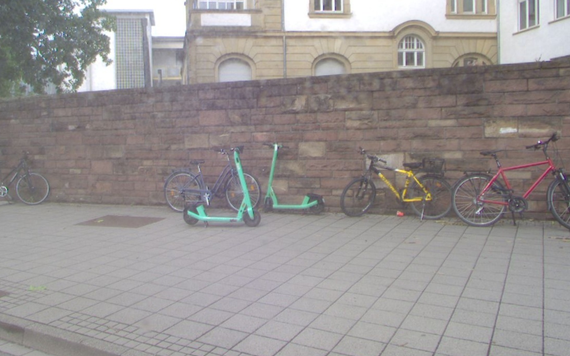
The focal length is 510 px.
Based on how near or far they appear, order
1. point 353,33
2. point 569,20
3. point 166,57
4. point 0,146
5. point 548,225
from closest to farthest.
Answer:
point 548,225
point 0,146
point 569,20
point 353,33
point 166,57

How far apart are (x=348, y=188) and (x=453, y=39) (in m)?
20.3

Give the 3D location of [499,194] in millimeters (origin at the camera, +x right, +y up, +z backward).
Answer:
(2936, -198, -7526)

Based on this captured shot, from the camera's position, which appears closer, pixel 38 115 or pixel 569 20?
pixel 38 115

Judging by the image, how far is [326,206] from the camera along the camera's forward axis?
8.85 m

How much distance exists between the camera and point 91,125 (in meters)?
10.1

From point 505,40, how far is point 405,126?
2026 cm

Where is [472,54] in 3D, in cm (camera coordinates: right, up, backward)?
(919, 593, -2629)

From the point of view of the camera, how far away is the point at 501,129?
8061 millimetres

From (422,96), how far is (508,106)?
1207 millimetres

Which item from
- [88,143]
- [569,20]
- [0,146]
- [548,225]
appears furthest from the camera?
[569,20]

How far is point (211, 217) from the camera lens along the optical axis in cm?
756

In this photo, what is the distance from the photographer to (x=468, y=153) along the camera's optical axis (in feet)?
27.0

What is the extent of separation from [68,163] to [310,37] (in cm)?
1625

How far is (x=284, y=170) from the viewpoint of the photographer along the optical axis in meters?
9.00

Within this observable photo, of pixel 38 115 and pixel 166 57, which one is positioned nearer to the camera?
pixel 38 115

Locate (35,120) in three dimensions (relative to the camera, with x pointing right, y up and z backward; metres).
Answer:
(-5.47, 1.19, -10.54)

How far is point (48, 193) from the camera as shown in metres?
10.3

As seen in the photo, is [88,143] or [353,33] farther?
[353,33]

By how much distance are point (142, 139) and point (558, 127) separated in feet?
22.9

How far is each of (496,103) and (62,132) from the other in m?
8.20

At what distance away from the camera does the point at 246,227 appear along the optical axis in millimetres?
7623

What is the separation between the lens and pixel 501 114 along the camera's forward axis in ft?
26.4
